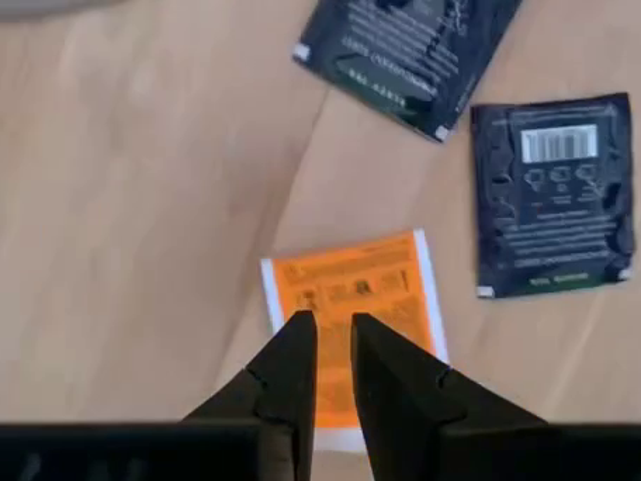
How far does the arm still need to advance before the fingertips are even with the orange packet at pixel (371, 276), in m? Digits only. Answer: 0.066
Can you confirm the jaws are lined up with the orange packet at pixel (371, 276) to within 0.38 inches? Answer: no
